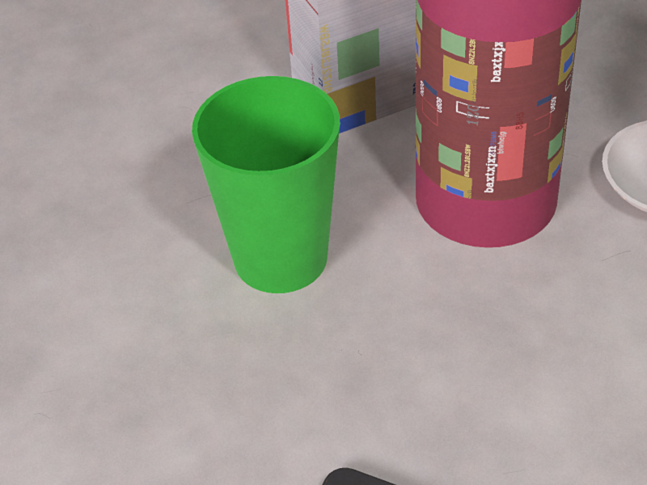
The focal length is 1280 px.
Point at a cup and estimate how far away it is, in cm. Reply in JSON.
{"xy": [274, 203], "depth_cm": 68.4}
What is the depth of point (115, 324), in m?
0.742
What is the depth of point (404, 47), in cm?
81.8
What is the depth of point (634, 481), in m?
0.653
